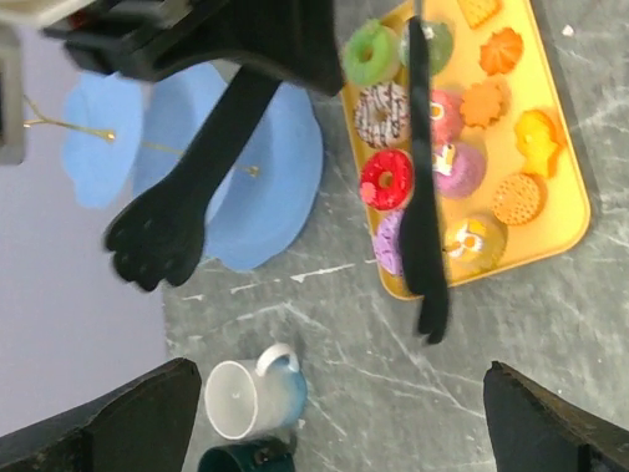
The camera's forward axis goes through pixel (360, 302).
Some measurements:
<question>What are the coordinates, in cm, of the purple doughnut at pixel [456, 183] in a camera-centered frame with axes x right, y down, z forward?</question>
<answer>(9.1, -11.3, 51.2)</answer>
